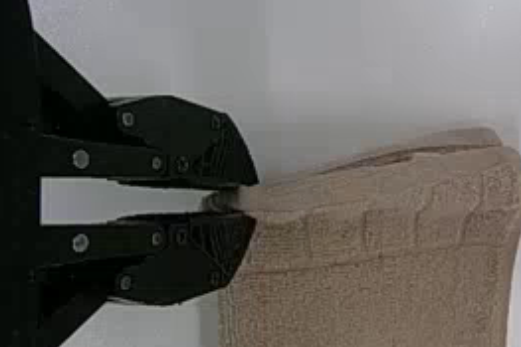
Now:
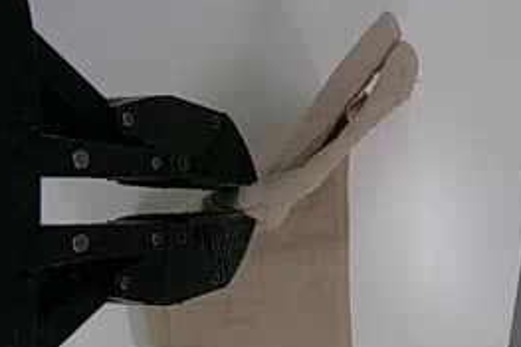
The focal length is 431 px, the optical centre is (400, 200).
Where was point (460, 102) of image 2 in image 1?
out of view
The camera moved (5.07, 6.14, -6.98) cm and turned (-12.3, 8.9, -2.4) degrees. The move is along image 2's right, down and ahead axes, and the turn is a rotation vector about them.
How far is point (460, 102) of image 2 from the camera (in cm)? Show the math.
Match in image 1: out of view, so can't triangulate
Estimated depth ~ 41.0 cm
